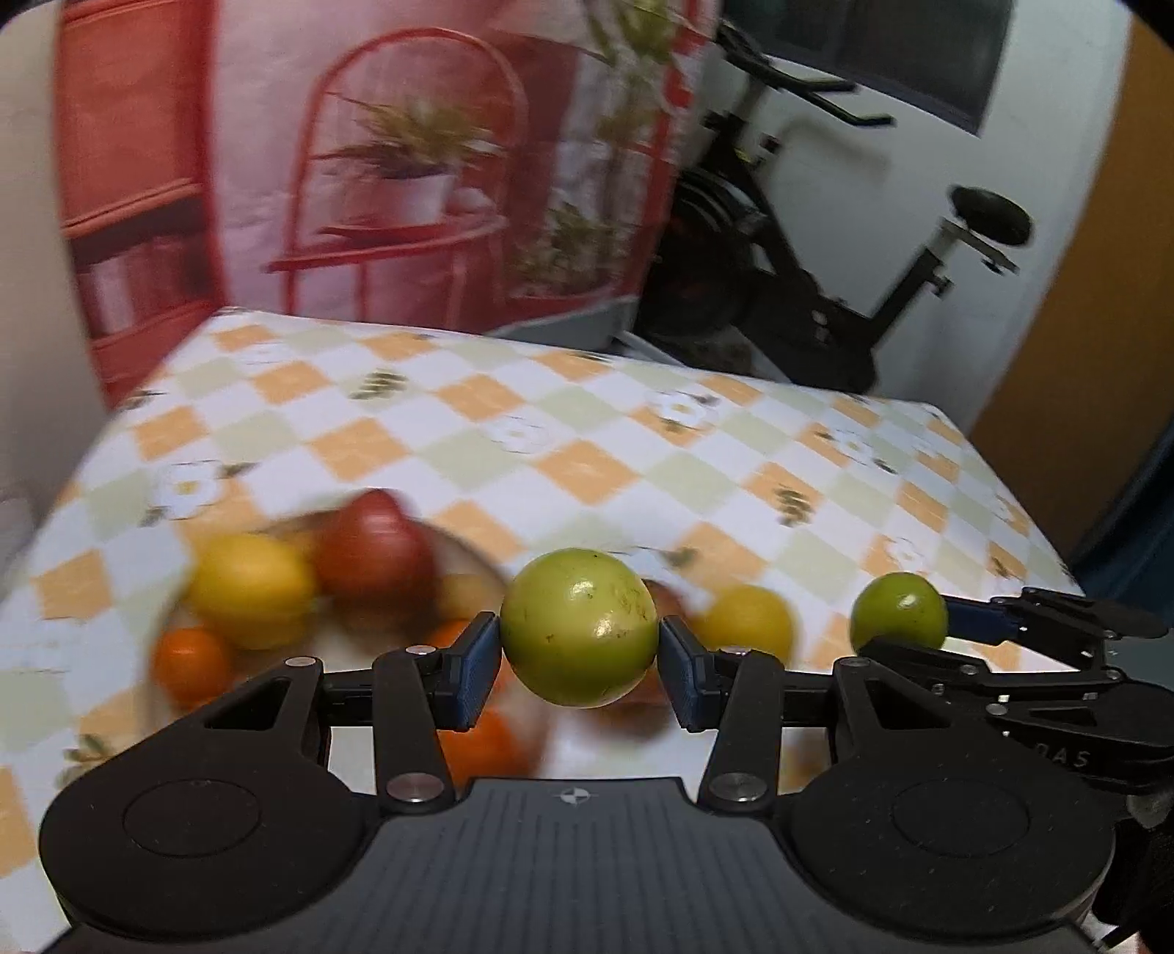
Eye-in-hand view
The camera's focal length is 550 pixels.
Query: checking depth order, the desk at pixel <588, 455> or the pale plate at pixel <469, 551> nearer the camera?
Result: It looks like the pale plate is nearer.
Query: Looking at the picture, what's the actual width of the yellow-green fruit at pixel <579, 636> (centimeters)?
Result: About 4.2 cm.
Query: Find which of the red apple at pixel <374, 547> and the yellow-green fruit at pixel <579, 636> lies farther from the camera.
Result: Probably the red apple.
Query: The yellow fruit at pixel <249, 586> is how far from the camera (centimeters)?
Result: Roughly 19.9 cm.
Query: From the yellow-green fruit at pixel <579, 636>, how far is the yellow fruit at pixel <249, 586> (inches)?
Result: Approximately 6.1 in.
